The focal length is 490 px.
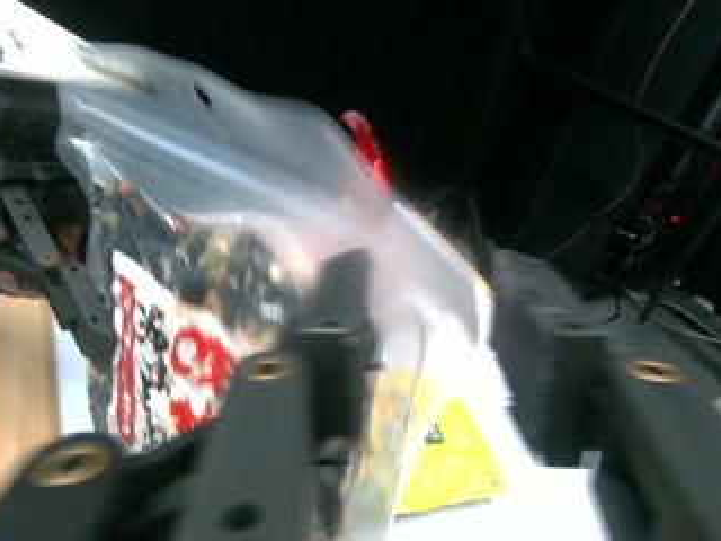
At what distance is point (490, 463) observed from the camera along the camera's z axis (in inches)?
16.62

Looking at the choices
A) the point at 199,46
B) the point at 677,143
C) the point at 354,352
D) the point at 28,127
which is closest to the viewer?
the point at 354,352

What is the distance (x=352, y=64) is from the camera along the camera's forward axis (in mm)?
1451

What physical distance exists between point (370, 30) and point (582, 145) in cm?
73.1

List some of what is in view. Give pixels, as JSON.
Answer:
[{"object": "bag", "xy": [197, 280]}]

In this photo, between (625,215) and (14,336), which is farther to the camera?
(625,215)

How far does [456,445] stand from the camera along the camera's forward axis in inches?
17.24

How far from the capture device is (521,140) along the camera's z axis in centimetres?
156.0

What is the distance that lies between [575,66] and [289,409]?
1599 mm

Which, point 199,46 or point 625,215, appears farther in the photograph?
point 625,215

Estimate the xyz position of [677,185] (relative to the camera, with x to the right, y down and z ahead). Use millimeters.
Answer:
(1252, -334, 1869)

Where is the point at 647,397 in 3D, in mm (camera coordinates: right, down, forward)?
(37, 16, 61)

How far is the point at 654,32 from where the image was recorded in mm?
1306

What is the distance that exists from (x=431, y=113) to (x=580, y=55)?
484 mm

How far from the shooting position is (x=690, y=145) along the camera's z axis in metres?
0.999

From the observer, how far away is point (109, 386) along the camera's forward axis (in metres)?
0.210

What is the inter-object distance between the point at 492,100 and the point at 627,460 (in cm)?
160.9

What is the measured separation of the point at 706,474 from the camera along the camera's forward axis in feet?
0.163
